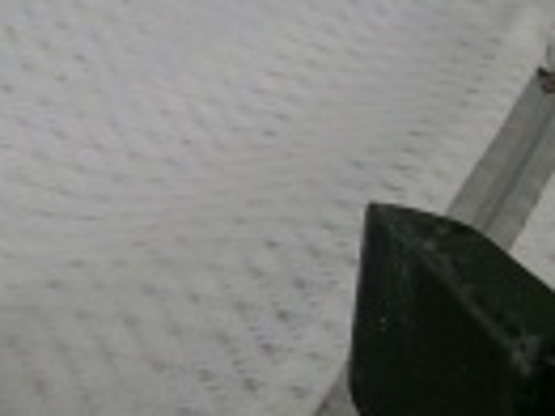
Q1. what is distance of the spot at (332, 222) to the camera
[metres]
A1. It's about 0.193 metres away.

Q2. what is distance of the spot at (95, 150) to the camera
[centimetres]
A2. Close to 17.6 centimetres.

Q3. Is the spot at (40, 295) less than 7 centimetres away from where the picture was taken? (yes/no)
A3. no

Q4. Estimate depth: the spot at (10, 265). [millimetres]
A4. The depth is 155 millimetres.

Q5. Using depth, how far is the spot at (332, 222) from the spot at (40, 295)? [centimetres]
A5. Around 6.5 centimetres.

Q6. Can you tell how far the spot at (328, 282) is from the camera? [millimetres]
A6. Close to 186 millimetres.

